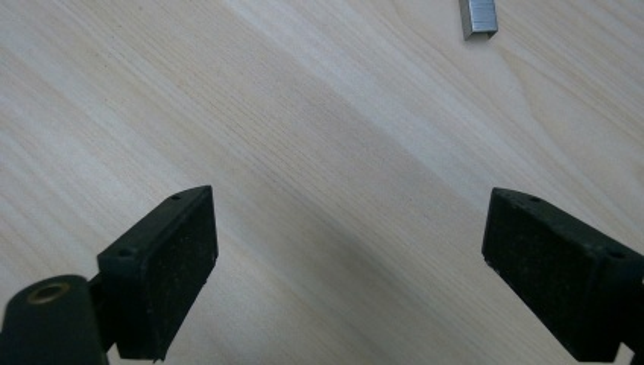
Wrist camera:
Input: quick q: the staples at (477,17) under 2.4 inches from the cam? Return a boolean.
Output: False
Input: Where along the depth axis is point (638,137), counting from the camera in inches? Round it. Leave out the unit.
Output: 6
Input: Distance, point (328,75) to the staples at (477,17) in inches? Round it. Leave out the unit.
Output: 3
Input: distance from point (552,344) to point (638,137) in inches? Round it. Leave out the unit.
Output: 4
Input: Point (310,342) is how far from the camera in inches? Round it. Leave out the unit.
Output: 6
